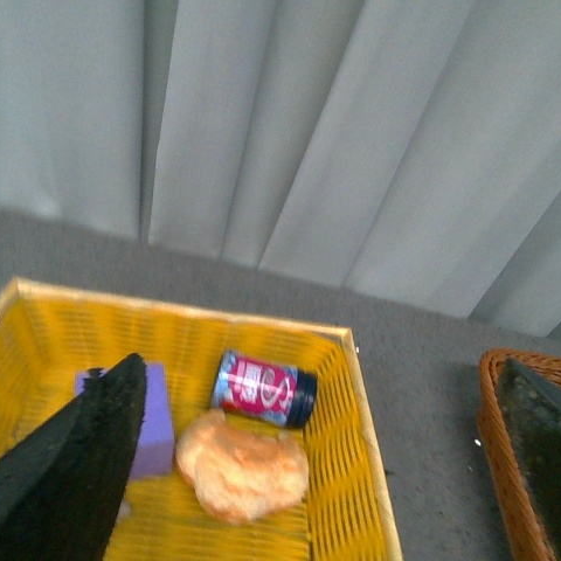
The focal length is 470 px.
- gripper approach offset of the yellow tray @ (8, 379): 0.179 metres.
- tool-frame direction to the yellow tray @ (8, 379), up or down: Down.
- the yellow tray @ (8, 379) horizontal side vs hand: Left.
